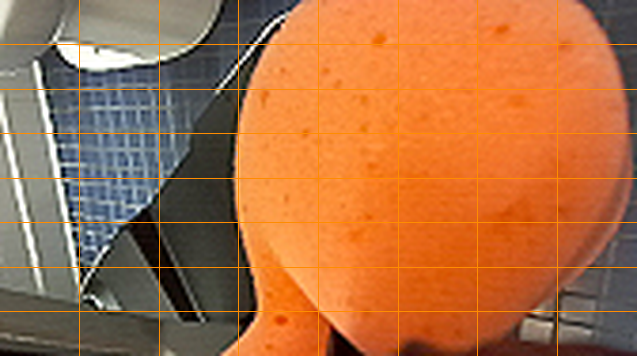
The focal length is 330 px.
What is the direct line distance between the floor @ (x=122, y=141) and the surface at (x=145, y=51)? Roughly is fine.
30 cm
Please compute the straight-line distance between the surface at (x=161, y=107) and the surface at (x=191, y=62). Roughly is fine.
14 cm
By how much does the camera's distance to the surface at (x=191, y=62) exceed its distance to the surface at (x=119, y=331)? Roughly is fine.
43 cm
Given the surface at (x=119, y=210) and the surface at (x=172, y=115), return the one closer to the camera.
the surface at (x=172, y=115)
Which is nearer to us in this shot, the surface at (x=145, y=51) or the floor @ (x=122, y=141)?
the surface at (x=145, y=51)
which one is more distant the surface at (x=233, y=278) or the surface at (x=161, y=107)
the surface at (x=161, y=107)
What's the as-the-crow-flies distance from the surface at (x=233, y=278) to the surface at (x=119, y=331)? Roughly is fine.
19 cm
